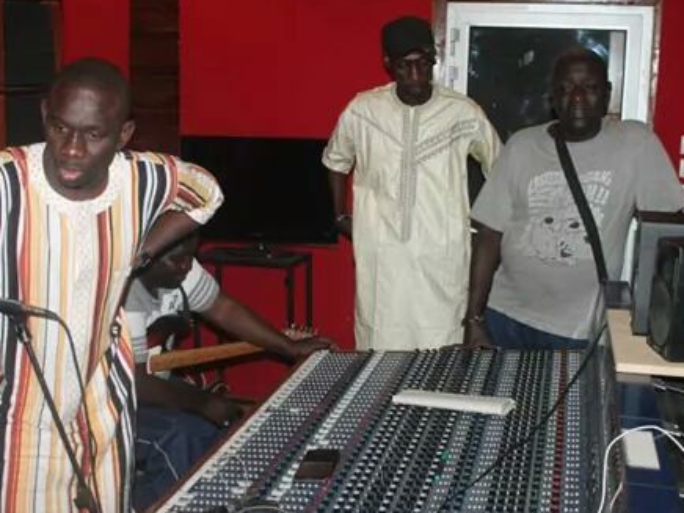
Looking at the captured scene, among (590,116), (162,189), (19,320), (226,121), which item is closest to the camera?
(19,320)

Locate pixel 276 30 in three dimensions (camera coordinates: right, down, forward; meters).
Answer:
(-0.40, -1.37, 6.34)

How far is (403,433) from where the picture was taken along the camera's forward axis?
7.90 feet

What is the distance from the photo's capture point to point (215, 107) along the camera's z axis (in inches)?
256

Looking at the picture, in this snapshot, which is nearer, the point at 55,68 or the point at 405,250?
the point at 405,250

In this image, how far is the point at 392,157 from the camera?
4.51m

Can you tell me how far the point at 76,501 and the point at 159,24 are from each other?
14.5 ft

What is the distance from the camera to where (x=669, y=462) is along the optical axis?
2.23m

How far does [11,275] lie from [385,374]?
1.04 metres

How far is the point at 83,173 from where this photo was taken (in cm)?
248

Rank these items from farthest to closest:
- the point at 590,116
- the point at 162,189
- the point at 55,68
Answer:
the point at 55,68
the point at 590,116
the point at 162,189

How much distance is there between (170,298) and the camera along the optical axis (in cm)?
380

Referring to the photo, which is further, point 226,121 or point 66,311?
point 226,121

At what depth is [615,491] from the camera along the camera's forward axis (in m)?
1.92

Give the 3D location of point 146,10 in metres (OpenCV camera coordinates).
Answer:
(-1.17, -1.47, 6.23)

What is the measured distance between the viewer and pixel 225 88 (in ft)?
21.3

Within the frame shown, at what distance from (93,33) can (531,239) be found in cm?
302

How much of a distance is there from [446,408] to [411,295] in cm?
195

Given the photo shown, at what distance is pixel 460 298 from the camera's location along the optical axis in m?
4.54

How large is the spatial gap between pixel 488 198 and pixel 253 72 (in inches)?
106

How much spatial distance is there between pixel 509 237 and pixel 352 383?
146cm

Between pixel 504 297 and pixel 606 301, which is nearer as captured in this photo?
pixel 606 301

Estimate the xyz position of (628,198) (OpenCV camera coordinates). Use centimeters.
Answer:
(108, -22, 392)
